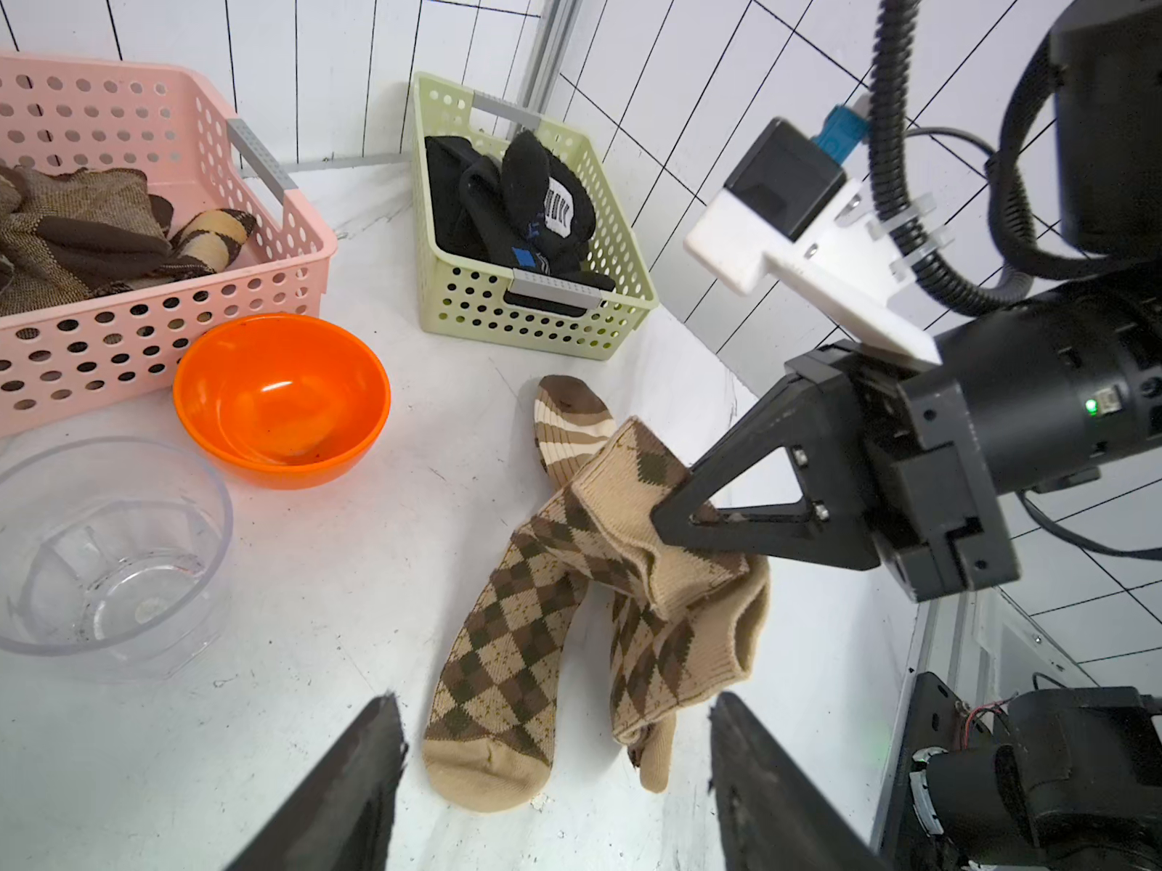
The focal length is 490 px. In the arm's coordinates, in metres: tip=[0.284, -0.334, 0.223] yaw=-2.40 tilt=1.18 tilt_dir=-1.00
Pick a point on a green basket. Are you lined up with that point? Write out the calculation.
Green basket: pixel (463, 288)
Going straight down, the gripper lands at: (382, 802)
Offset right in the picture ≈ -0.004 m
Offset up in the picture ≈ 0.312 m
Picture right, in the arm's axes = (cos(yaw), sin(yaw)) = (cos(-2.40), sin(-2.40)) = (-0.737, -0.675)
Picture up, in the arm's axes = (-sin(yaw), cos(yaw)) = (0.675, -0.737)
Move = offset right * picture right + offset up * picture up = -0.004 * (-0.737, -0.675) + 0.312 * (0.675, -0.737) = (0.214, -0.227) m
New position = tip + move = (0.284, -0.334) + (0.214, -0.227) = (0.498, -0.561) m
Distance to move = sqrt(0.214^2 + (-0.227)^2) = 0.312 m
Lined up (within 0.02 m)? 0.312 >= 0.02, so no
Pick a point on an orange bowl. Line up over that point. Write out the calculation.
Orange bowl: pixel (284, 397)
Going straight down, the gripper lands at: (382, 802)
Offset right in the picture ≈ -0.105 m
Offset up in the picture ≈ 0.199 m
Picture right, in the arm's axes = (cos(yaw), sin(yaw)) = (cos(-2.40), sin(-2.40)) = (-0.737, -0.675)
Picture up, in the arm's axes = (-sin(yaw), cos(yaw)) = (0.675, -0.737)
Move = offset right * picture right + offset up * picture up = -0.105 * (-0.737, -0.675) + 0.199 * (0.675, -0.737) = (0.212, -0.076) m
New position = tip + move = (0.284, -0.334) + (0.212, -0.076) = (0.496, -0.410) m
Distance to move = sqrt(0.212^2 + (-0.076)^2) = 0.225 m
Already lined up (within 0.02 m)? 0.225 >= 0.02, so no
